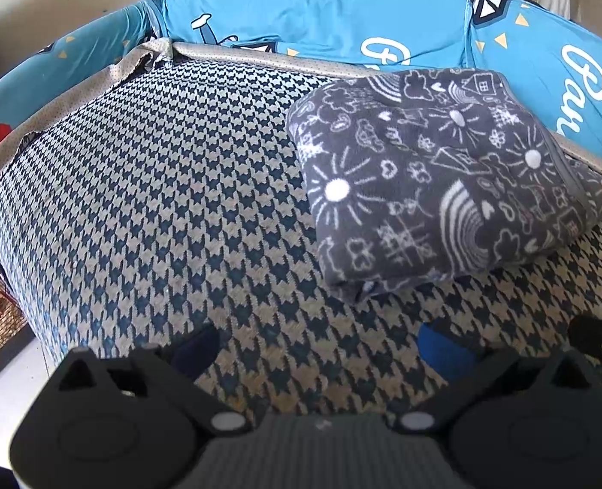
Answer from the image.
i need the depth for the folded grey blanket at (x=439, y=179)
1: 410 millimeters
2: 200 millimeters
2: 200 millimeters
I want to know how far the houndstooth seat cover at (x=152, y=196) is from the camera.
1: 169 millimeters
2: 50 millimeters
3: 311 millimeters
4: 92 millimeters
3: 311 millimeters
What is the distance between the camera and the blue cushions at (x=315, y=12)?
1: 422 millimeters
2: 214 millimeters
1: 422 millimeters
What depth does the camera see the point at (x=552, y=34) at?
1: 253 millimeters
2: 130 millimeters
1: 253 millimeters
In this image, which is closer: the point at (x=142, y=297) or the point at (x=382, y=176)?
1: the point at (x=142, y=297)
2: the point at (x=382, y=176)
2: the point at (x=382, y=176)
